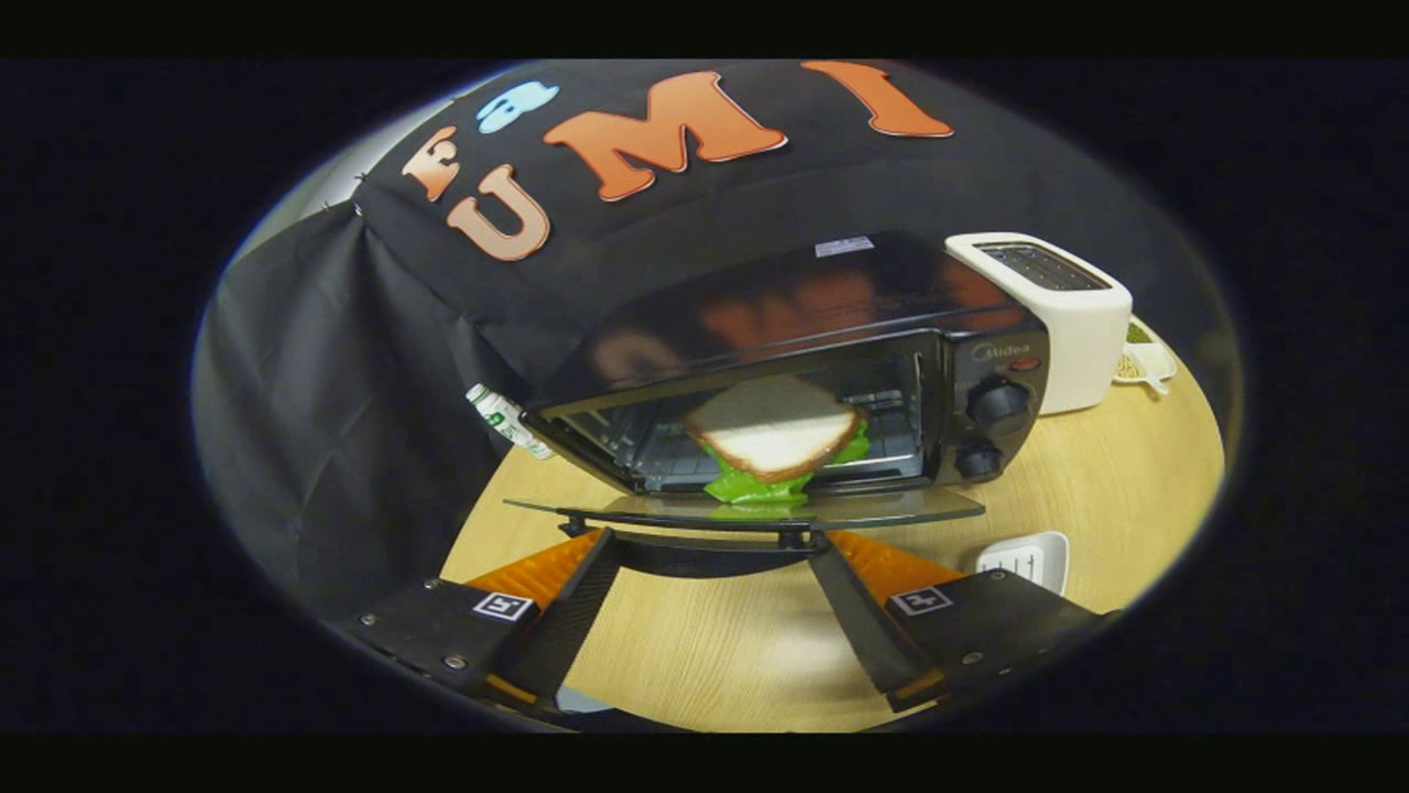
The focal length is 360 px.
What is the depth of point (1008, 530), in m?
0.204
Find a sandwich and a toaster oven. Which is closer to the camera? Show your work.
Sandwich: at (775, 427), depth ≈ 29.1 cm
Toaster oven: at (867, 315), depth ≈ 18.1 cm
Comparison: 18.1 < 29.1
Closer to the camera: toaster oven
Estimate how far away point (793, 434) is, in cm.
27.8
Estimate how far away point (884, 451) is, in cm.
27.3
